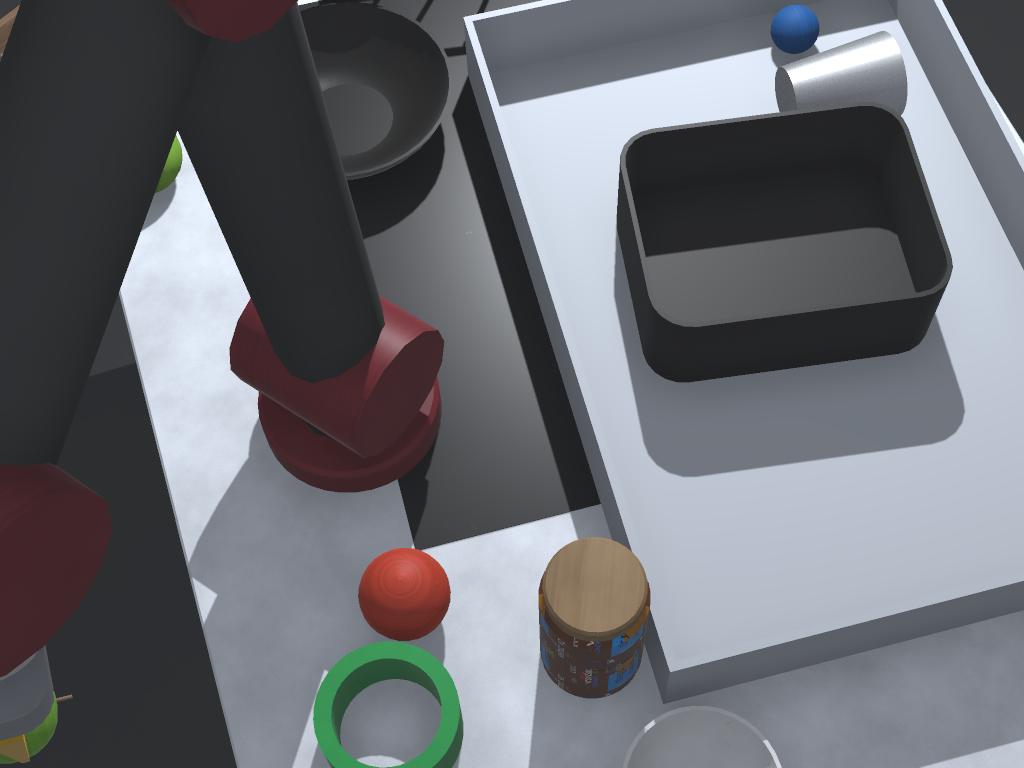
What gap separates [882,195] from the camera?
125.8 cm

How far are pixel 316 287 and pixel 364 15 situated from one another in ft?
1.568

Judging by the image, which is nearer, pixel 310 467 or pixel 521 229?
pixel 310 467

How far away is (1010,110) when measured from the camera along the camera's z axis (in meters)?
2.471

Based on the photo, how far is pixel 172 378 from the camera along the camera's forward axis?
119.9 cm

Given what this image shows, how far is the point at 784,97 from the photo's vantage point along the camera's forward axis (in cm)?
127.0

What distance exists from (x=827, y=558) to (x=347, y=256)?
0.436 m

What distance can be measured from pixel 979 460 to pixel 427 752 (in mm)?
479

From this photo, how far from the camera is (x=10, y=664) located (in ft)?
2.325

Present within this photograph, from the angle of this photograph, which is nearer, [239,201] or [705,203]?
[239,201]

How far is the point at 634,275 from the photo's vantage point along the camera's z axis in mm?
1182

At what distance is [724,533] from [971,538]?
0.605 ft

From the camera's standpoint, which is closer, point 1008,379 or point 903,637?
point 903,637

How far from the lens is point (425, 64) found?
4.304 ft

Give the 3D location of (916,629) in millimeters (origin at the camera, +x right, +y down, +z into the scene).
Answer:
(289, 175, 1057)

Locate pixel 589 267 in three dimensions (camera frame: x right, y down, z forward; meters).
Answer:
(0.065, -0.097, 1.235)

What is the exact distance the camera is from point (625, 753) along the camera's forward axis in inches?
41.13

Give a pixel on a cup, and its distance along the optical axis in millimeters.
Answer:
(846, 76), 1239 millimeters
